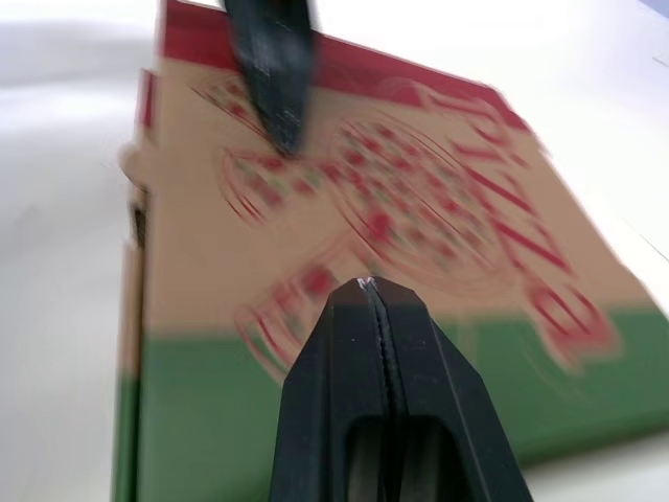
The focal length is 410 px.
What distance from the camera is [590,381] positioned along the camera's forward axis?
0.142 metres

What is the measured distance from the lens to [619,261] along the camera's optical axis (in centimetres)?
19.7

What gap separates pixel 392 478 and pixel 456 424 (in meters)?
0.014

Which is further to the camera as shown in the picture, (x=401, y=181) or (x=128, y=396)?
(x=401, y=181)

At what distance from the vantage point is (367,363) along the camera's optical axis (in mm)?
64

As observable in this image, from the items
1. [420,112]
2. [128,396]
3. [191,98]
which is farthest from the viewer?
[420,112]

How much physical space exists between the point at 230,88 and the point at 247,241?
0.253 ft

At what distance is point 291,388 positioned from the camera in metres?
0.065

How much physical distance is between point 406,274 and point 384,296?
6.3 cm

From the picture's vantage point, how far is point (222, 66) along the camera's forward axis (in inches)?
6.80

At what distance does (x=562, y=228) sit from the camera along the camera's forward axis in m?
0.197

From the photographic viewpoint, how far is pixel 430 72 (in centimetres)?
24.3

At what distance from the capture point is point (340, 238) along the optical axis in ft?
0.463

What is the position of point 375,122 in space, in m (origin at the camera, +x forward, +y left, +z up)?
(0.192, -0.019, 0.061)

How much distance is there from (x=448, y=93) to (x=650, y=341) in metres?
0.160

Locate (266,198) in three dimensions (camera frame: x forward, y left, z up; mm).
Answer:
(140, 24, 19)

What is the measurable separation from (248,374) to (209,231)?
46 mm

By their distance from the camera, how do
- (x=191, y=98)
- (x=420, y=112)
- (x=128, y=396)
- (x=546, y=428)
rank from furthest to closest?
(x=420, y=112) > (x=191, y=98) > (x=546, y=428) > (x=128, y=396)

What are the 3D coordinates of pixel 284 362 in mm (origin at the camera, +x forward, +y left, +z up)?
(107, 13, -28)

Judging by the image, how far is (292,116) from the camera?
15.1cm

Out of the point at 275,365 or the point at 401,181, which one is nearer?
the point at 275,365

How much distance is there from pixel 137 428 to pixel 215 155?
0.298 feet

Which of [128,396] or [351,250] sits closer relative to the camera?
[128,396]
